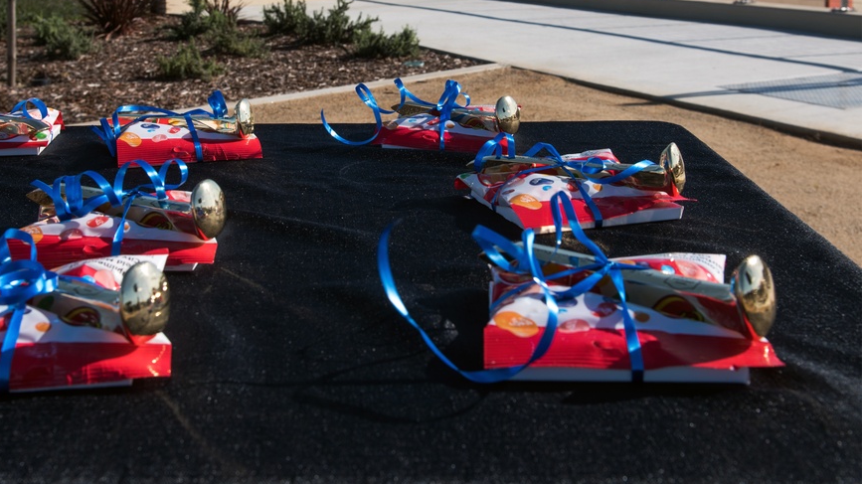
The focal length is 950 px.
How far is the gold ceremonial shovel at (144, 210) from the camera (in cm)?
183.0
